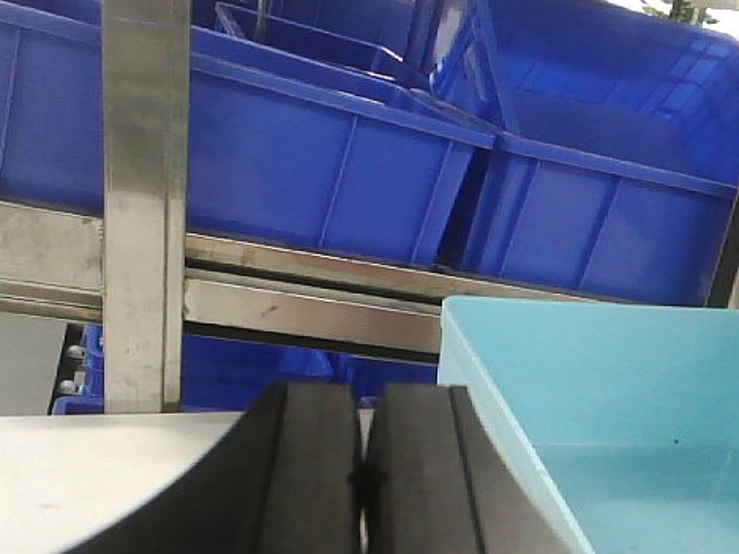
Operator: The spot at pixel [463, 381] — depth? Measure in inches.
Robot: about 17.9 inches
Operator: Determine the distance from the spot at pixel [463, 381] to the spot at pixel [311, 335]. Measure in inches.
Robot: about 10.8 inches
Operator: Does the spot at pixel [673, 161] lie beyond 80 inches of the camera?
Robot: no
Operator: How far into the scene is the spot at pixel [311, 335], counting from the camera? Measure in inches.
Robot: about 27.9 inches
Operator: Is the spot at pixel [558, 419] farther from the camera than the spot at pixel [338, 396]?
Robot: yes
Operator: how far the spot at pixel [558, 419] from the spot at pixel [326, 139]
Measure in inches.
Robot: about 12.5 inches
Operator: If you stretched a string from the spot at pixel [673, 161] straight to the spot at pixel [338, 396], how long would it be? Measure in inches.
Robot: about 41.1 inches
